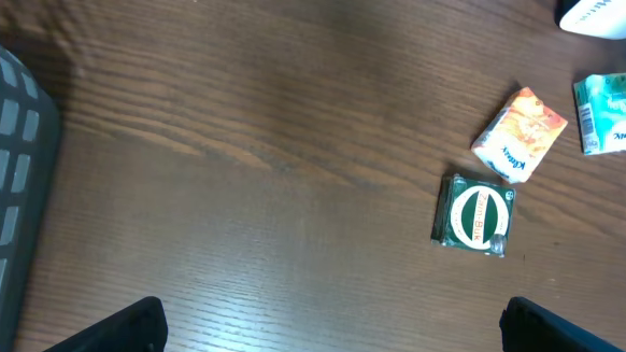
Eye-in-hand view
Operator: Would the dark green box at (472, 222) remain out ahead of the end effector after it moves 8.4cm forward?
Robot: yes
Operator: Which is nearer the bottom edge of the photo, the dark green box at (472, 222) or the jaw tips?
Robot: the jaw tips
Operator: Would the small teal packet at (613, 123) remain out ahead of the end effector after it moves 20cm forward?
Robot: yes
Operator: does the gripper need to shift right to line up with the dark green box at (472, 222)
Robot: yes
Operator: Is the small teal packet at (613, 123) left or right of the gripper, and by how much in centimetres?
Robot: right: 26.8cm
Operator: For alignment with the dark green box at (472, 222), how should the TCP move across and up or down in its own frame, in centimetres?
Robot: right: 12.6cm; down: 8.6cm
